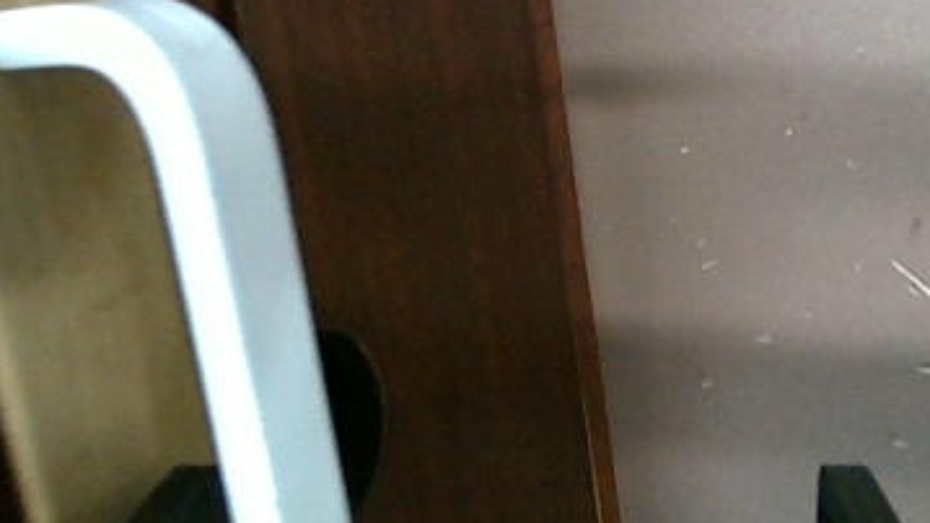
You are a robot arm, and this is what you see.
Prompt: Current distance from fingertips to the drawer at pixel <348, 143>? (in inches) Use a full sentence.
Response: From the end effector fingertips to the drawer at pixel <348, 143> it is 2.8 in.

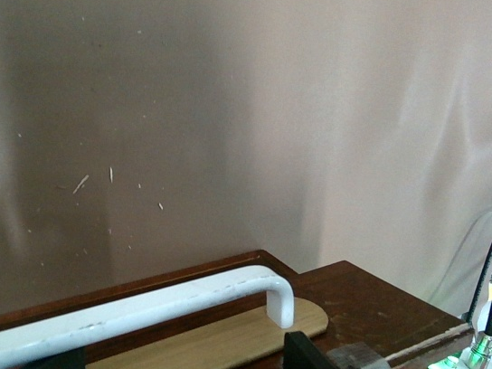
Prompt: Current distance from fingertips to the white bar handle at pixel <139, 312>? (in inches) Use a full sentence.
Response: From the end effector fingertips to the white bar handle at pixel <139, 312> it is 1.9 in.

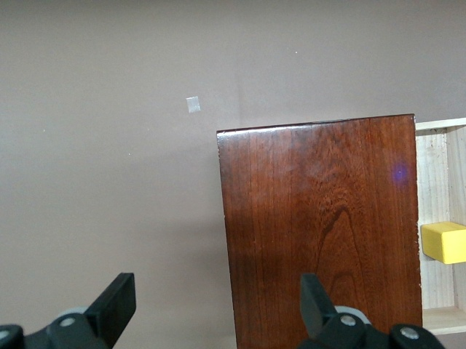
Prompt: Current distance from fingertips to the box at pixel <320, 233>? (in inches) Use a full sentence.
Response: From the end effector fingertips to the box at pixel <320, 233> it is 9.5 in.

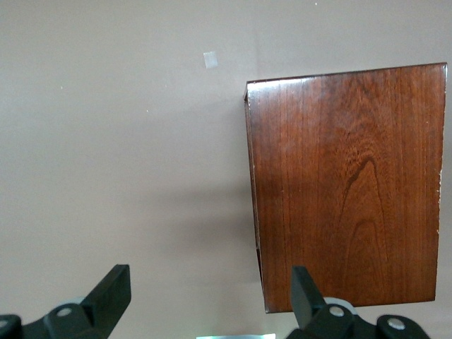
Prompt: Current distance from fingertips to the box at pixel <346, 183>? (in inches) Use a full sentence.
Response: From the end effector fingertips to the box at pixel <346, 183> it is 10.9 in.

